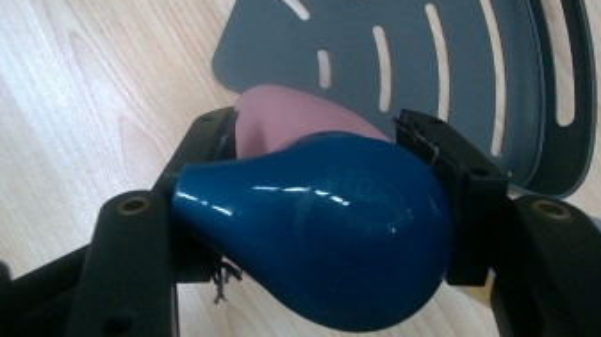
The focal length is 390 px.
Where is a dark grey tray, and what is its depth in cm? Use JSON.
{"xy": [271, 41], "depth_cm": 24.2}
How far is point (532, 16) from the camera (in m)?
0.260
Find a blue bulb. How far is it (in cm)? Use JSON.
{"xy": [323, 213], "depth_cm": 6.9}
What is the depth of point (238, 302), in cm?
22.9
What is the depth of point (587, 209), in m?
0.258
